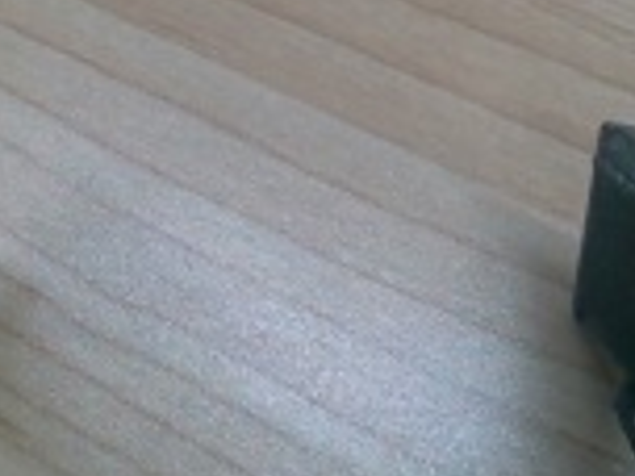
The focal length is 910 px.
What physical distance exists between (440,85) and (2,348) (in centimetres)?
6.7

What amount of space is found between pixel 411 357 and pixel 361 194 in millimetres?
21

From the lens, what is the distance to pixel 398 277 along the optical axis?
11.5 cm

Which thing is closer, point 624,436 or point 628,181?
point 628,181

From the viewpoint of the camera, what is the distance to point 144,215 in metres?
0.116

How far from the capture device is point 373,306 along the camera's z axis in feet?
0.373

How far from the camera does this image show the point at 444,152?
0.122 meters

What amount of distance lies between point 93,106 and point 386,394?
53 mm

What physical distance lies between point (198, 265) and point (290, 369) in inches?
0.67

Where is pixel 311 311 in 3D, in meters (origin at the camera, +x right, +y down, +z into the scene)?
(-0.001, 0.009, 0.113)

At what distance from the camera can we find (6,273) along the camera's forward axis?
0.365 feet

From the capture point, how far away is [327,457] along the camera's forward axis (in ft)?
0.350

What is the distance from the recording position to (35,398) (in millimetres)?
106

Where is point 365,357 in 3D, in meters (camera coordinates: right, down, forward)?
(0.005, 0.014, 0.111)

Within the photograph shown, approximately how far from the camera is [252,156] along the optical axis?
120 mm

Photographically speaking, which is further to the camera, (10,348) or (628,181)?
(10,348)

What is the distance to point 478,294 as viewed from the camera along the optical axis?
0.115 m

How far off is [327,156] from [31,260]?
0.133 ft

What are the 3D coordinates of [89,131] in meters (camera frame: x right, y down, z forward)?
(-0.031, -0.014, 0.119)

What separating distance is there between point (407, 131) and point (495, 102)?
1.3 centimetres
